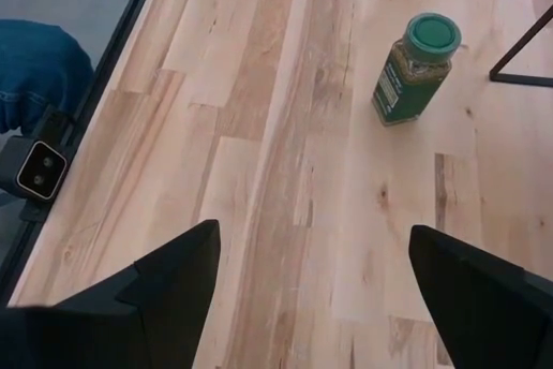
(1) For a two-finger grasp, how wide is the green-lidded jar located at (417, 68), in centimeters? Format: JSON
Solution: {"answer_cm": 5.3}
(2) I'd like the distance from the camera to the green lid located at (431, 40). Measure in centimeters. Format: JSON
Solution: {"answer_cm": 27.9}
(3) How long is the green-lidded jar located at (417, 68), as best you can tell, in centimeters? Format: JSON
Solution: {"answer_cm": 11.0}
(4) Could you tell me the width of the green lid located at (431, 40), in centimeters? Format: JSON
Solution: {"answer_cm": 4.2}
